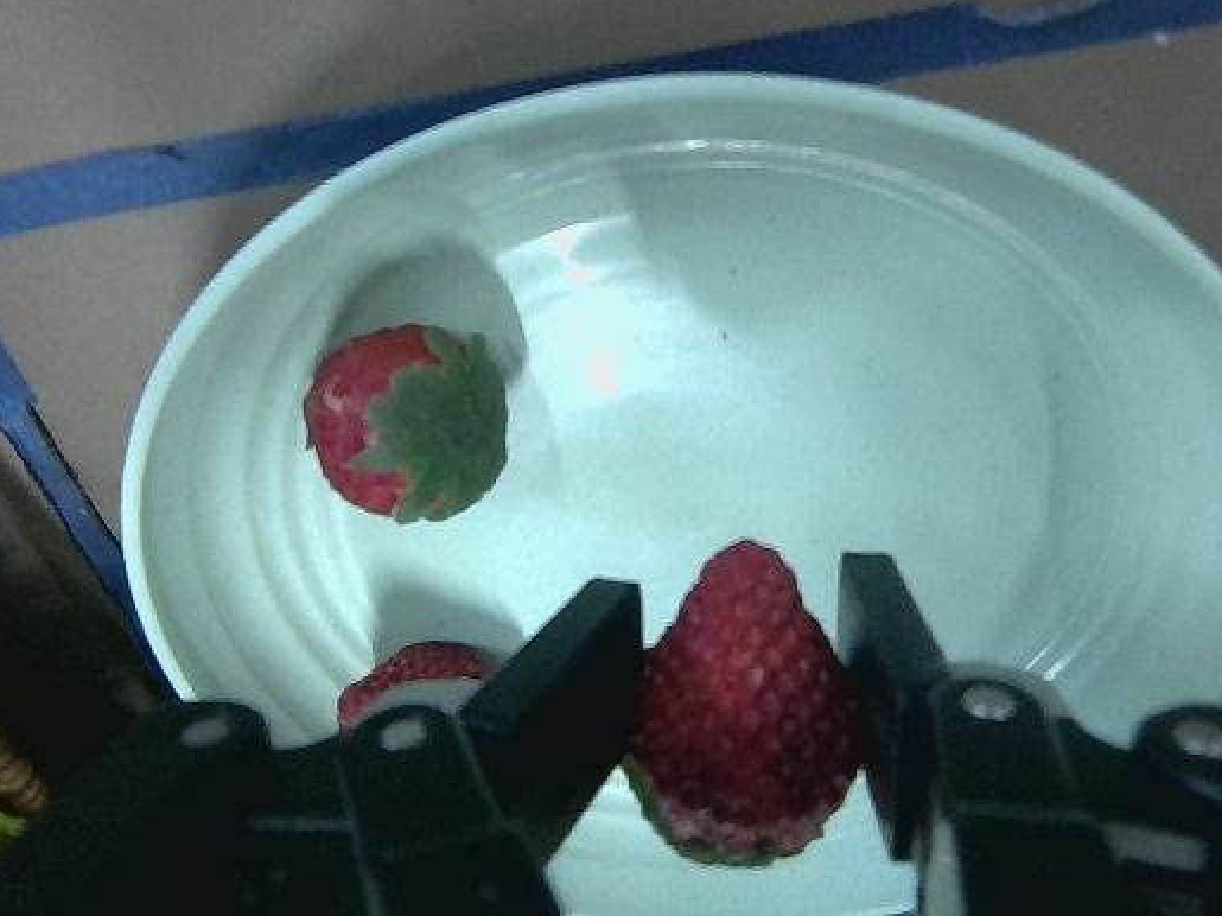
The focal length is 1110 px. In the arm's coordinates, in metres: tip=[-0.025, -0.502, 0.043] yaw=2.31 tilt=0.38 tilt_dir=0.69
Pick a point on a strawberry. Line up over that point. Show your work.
Strawberry: at (404, 406)
Spot straight below the gripper: (726, 434)
Error right in the image ~ -0.048 m
Error up in the image ~ 0.023 m
Image right, in the arm's axes = (cos(yaw), sin(yaw)) = (cos(2.31), sin(2.31)) = (-0.674, 0.739)
Image up, in the arm's axes = (-sin(yaw), cos(yaw)) = (-0.739, -0.674)
Move = error right * image right + error up * image up = -0.048 * (-0.674, 0.739) + 0.023 * (-0.739, -0.674) = (0.015, -0.051) m
Target = tip + move = (-0.025, -0.502) + (0.015, -0.051) = (-0.010, -0.553) m
Distance to move = sqrt(0.015**2 + (-0.051)**2) = 0.053 m
Lined up before the move (within 0.02 m)? 0.053 >= 0.02, so no
